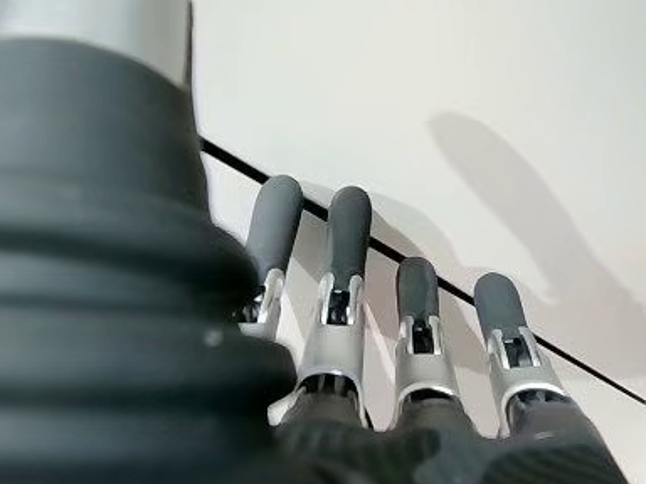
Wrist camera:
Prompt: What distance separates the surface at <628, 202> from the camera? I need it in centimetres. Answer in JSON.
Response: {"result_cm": 31.4}

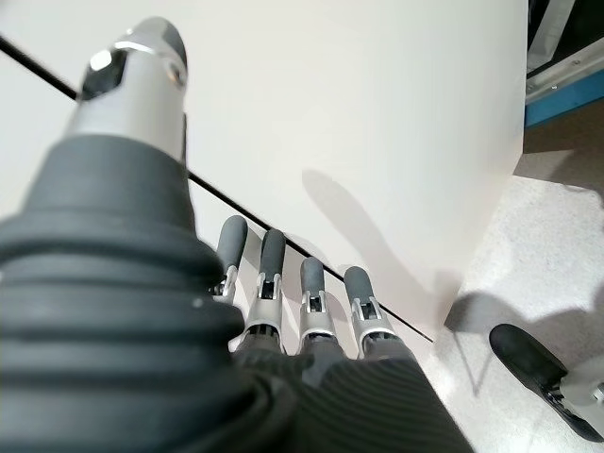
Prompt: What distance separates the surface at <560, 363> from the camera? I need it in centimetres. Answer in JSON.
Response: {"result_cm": 45.4}

